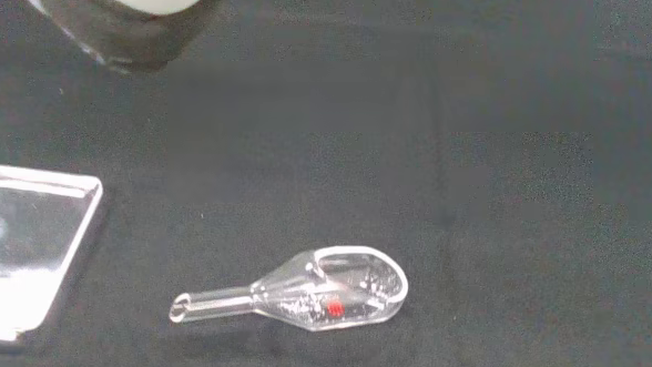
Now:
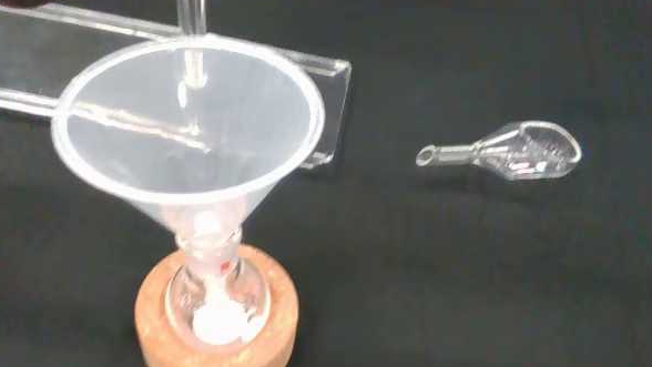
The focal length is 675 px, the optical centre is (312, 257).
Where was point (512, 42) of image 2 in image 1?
[338, 138]
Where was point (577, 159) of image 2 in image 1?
[402, 296]
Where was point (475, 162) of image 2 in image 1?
[256, 310]
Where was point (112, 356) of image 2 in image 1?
out of view
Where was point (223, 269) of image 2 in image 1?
out of view
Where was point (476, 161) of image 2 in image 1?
[257, 309]
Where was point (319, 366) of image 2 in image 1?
out of view
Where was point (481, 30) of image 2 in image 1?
[299, 125]
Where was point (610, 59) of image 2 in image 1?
[463, 152]
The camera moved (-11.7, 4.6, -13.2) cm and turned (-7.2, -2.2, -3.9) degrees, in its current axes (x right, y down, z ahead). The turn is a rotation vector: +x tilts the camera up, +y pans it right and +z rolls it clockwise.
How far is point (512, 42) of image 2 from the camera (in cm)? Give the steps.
In image 1: (338, 138)
Lens distortion: small
Without the rotation = (338, 138) rotated by (7.2, 2.2, 3.9) degrees = (376, 51)
Parallax in x = 376 − 512 = -136 px
Pixels from centre = 376 − 312 = 64 px
Depth = (focal length × move right − pixels from centre × move ahead) / parallax = (675 × (-11.7) − 64 × (-13.2)) / (-136) = (-7897.5 − (-844.8)) / (-136) = -7052.7 / (-136) = 51.9 cm
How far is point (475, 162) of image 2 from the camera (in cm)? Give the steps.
In image 1: (256, 310)
Lens distortion: small
Without the rotation = (256, 310) rotated by (7.2, 2.2, 3.9) degrees = (282, 222)
Parallax in x = 282 − 475 = -193 px
Pixels from centre = 282 − 312 = -30 px
Depth = (focal length × move right − pixels from centre × move ahead) / parallax = (675 × (-11.7) − (-30) × (-13.2)) / (-193) = (-7897.5 − 396) / (-193) = -8293.5 / (-193) = 43.0 cm
